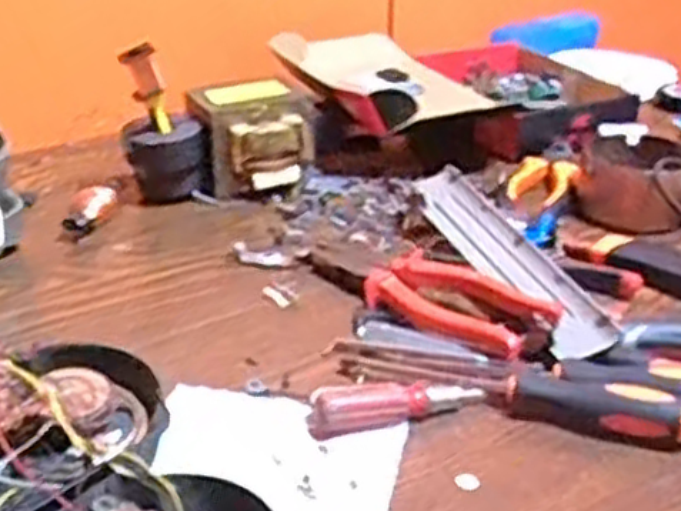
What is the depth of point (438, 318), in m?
0.633
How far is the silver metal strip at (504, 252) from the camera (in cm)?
67.0
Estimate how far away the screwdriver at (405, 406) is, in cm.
54.3
